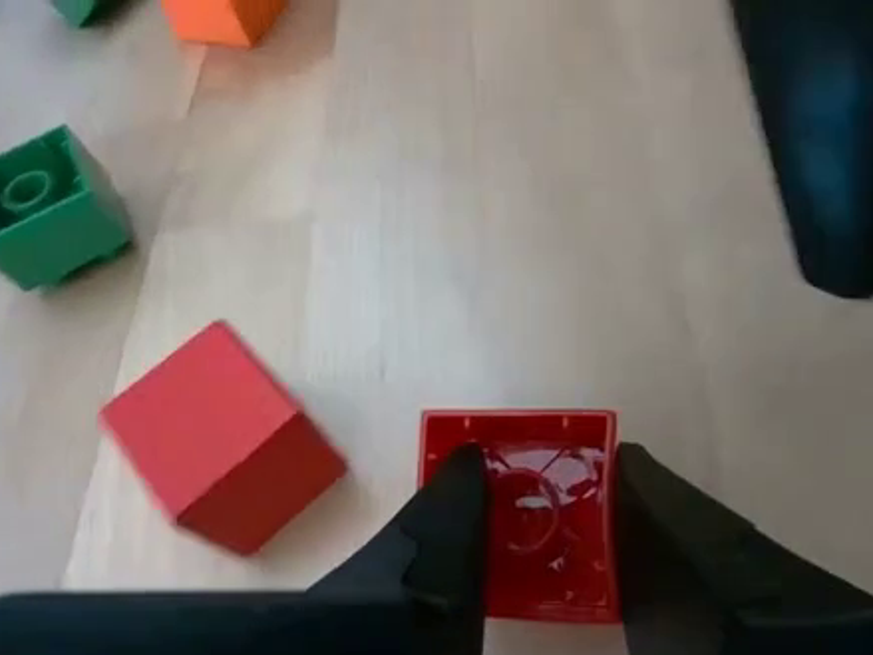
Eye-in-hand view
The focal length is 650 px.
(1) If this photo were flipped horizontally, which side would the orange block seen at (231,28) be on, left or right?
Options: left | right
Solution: right
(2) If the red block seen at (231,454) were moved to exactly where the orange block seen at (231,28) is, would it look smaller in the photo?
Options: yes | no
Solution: yes
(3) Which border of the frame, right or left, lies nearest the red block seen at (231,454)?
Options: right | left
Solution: left
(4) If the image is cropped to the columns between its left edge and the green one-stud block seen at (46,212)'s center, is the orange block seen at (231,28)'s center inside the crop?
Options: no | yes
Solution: no
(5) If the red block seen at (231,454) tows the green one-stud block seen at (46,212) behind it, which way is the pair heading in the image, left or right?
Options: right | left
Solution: right
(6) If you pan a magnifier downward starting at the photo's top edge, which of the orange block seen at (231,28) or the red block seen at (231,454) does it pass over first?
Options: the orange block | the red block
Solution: the orange block
